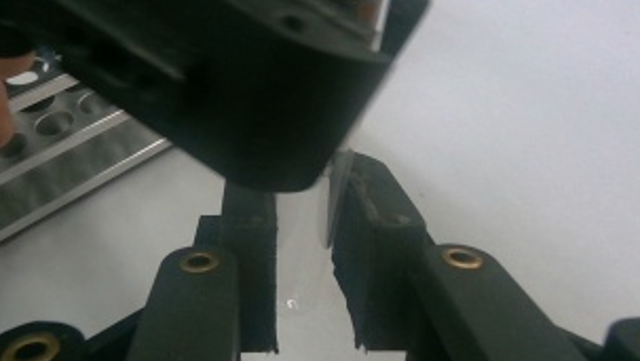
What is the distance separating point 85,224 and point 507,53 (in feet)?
0.932

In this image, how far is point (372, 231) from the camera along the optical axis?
0.079 m

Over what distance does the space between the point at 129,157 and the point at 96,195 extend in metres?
0.027

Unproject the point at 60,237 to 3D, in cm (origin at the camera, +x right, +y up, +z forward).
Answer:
(-13.0, -2.9, 21.6)

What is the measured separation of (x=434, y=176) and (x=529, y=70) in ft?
0.384

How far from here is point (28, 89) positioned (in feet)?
0.581

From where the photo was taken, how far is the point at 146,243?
0.216 meters

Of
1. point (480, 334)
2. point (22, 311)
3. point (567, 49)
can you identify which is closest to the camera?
point (480, 334)

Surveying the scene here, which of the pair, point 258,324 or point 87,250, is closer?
point 258,324

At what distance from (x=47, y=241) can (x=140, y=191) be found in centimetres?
5.2

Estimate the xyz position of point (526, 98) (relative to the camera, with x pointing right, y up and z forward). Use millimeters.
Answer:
(123, 49, 291)

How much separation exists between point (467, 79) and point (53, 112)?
0.797ft

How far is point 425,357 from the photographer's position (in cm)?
7.7

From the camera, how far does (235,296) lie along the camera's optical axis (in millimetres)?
65

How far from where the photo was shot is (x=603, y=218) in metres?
0.230

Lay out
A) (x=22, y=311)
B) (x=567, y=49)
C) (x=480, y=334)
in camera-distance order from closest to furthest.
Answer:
1. (x=480, y=334)
2. (x=22, y=311)
3. (x=567, y=49)

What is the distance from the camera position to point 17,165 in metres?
0.192

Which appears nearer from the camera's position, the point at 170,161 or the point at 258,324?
the point at 258,324

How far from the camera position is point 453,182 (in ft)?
0.805

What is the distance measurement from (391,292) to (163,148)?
0.198 m

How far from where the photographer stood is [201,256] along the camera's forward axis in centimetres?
7.3

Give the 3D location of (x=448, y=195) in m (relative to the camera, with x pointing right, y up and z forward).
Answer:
(0.064, -0.008, 0.240)
